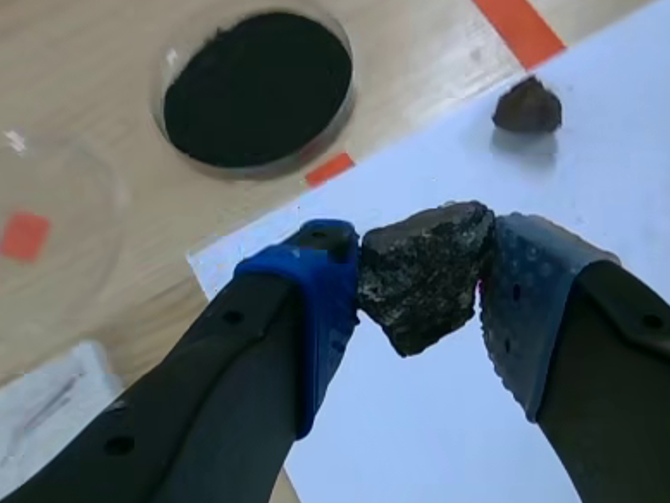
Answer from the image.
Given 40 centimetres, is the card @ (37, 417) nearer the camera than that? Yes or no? Yes
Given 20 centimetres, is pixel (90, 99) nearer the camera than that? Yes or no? No
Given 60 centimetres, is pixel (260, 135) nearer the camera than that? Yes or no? Yes
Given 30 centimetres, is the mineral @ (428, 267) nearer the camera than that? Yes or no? Yes
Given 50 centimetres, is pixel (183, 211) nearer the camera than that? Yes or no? Yes
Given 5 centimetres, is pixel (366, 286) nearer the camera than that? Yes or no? No
